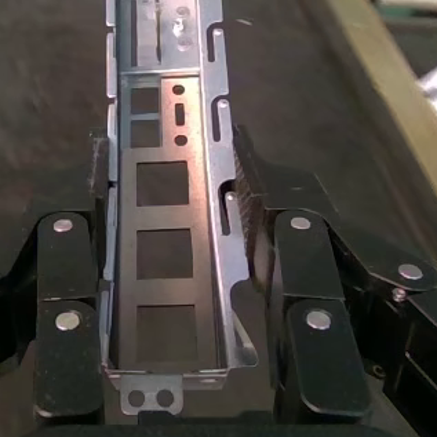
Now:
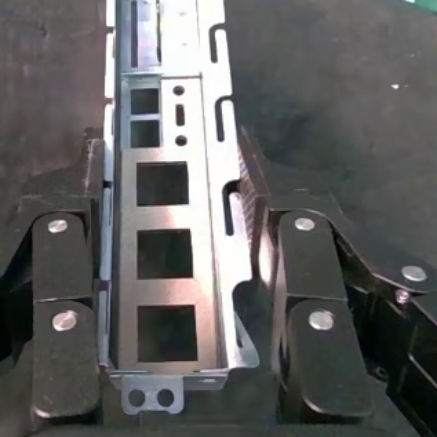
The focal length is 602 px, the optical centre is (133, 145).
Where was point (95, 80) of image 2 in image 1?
[8, 69]
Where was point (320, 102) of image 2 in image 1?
hidden
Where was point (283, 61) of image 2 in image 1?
hidden
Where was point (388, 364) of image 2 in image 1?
on the gripper
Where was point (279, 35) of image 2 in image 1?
hidden
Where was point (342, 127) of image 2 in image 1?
hidden
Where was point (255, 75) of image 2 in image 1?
hidden
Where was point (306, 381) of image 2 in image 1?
on the gripper
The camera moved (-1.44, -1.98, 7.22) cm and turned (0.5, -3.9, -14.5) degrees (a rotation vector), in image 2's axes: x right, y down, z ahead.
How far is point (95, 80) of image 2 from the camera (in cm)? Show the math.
In image 1: (8, 69)
Lens distortion: small
Corrected for the turn = (8, 69) rotated by (-0.5, 3.9, 14.5) degrees = (72, 52)
Shift in y = 52 - 80 = -28 px
Pixels from centre = 52 - 145 = -93 px
Depth = (focal length * move down - pixels from centre * move ahead) / shift = (602 * (-1.98) - (-93) * 7.22) / (-28) = (-1191.96 - (-671.46)) / (-28) = -520.5 / (-28) = 18.6 cm
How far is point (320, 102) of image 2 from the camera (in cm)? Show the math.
In image 1: hidden, so can't triangulate
Estimated depth: about 23.5 cm
